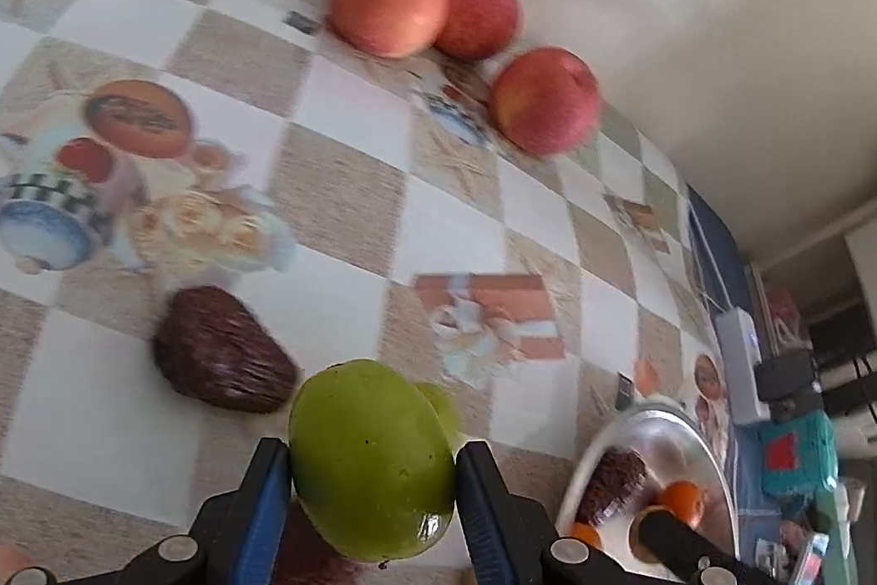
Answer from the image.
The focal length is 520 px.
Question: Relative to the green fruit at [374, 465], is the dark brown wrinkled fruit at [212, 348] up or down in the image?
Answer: up

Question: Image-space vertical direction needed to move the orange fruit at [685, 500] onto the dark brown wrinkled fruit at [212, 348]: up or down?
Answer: up

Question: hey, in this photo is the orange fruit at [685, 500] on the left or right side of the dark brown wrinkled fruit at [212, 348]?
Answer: right

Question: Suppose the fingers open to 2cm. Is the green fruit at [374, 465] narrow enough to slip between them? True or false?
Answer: false

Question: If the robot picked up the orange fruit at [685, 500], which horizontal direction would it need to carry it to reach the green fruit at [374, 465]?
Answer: left

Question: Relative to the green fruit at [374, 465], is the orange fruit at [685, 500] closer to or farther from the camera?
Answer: farther

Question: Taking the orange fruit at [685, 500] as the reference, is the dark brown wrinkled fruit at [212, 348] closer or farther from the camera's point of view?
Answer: closer

